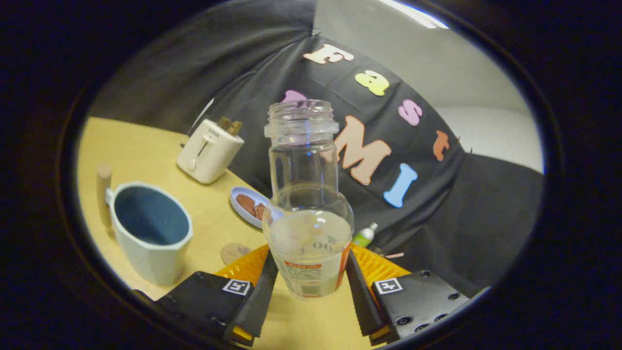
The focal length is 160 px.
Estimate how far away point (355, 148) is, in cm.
84.5
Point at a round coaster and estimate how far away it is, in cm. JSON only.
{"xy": [234, 251], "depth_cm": 20.6}
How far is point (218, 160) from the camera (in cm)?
33.8
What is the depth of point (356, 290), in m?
0.076
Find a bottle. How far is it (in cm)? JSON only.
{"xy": [307, 224], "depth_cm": 8.6}
